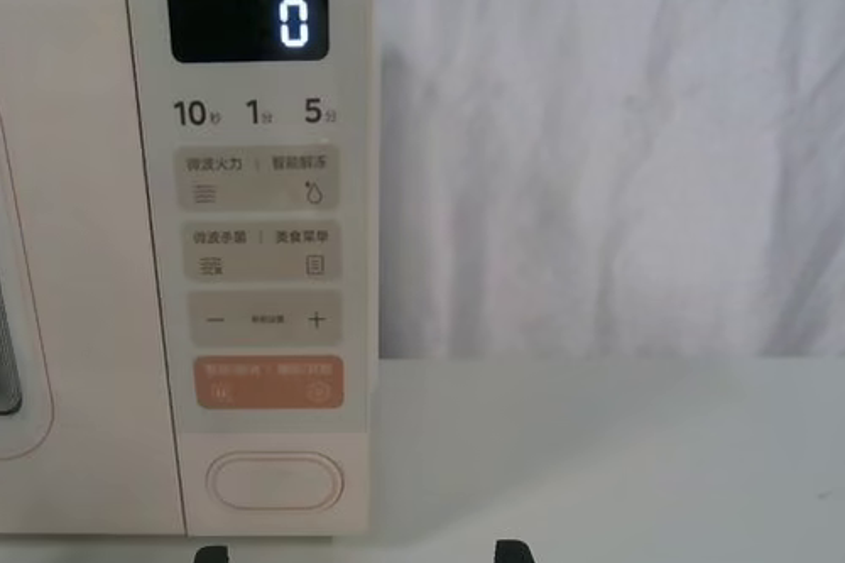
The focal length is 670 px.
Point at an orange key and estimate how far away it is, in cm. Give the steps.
Position in the image: (269, 384)
Opposite edges: (195, 382), (343, 382)
Apparent size = 343 - 195 = 148 px
Physical size ≈ 5.9 cm
Depth = focal length · physical size / apparent size = 670 · 5.9 / 148 = 26.7 cm
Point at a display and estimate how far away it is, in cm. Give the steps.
Position in the image: (249, 19)
Opposite edges: (170, 23), (328, 20)
Apparent size = √((328 - 170)² + (23 - 20)²) = 158 px
Physical size ≈ 5.2 cm
Depth = focal length · physical size / apparent size = 670 · 5.2 / 158 = 22.1 cm
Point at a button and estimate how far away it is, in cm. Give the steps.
Position in the image: (276, 484)
Opposite edges: (207, 482), (342, 482)
Apparent size = 342 - 207 = 135 px
Physical size ≈ 5.7 cm
Depth = focal length · physical size / apparent size = 670 · 5.7 / 135 = 28.3 cm
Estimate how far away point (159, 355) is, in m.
0.261
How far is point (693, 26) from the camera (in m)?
0.492
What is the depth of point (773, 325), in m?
0.572
